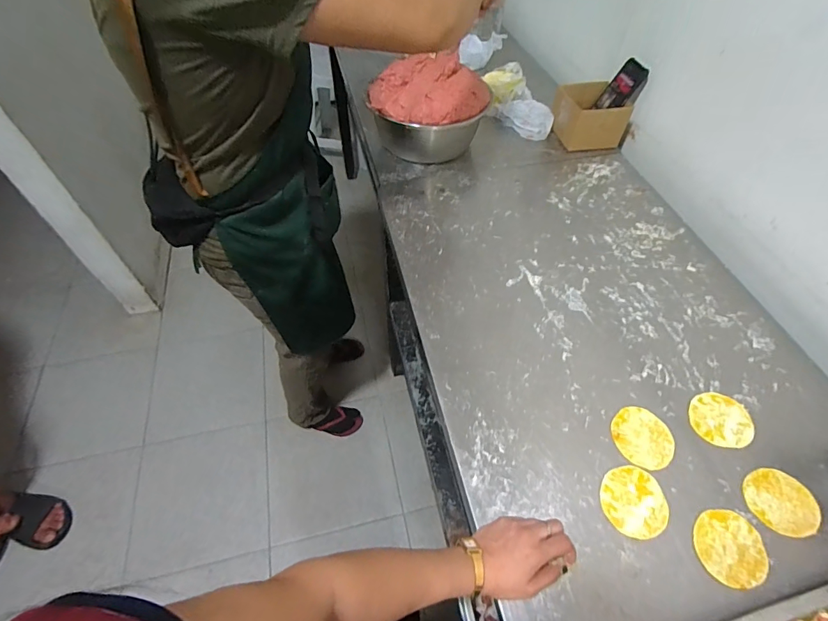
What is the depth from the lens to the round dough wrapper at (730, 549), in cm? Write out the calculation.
Opposite edges: (730, 510), (731, 588)
True span across the view ≈ 9.7 cm
Span in the image = sqrt((731 - 730)^2 + (588 - 510)^2) = 78 px
Focal length ≈ 420 px
Depth = focal length * true span / span in the image = 420 * 9.7 / 78 = 52.2 cm
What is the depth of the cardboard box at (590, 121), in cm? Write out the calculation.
Opposite edges: (552, 111), (633, 111)
True span across the view ≈ 20.0 cm
Span in the image = 633 - 552 = 81 px
Depth = focal length * true span / span in the image = 420 * 20.0 / 81 = 103.7 cm
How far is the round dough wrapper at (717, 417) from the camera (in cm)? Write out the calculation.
Opposite edges: (688, 421), (752, 421)
True span across the view ≈ 9.4 cm
Span in the image = 752 - 688 = 64 px
Depth = focal length * true span / span in the image = 420 * 9.4 / 64 = 61.7 cm
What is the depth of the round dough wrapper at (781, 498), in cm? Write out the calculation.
Opposite edges: (745, 477), (818, 529)
True span across the view ≈ 11.9 cm
Span in the image = sqrt((818 - 745)^2 + (529 - 477)^2) = 90 px
Depth = focal length * true span / span in the image = 420 * 11.9 / 90 = 55.5 cm
